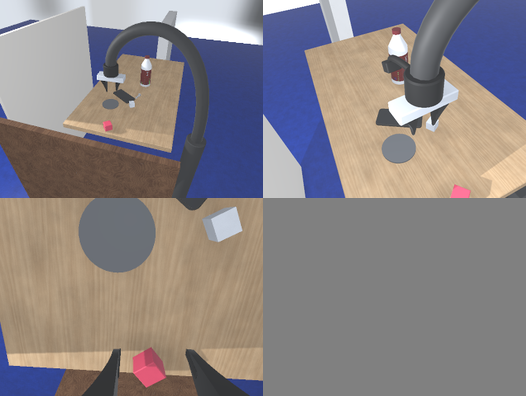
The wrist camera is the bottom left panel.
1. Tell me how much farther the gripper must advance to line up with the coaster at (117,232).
approx. 13.1 centimeters
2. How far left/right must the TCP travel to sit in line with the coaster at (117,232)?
left by 3.3 centimeters
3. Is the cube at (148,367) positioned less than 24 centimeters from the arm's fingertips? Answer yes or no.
yes
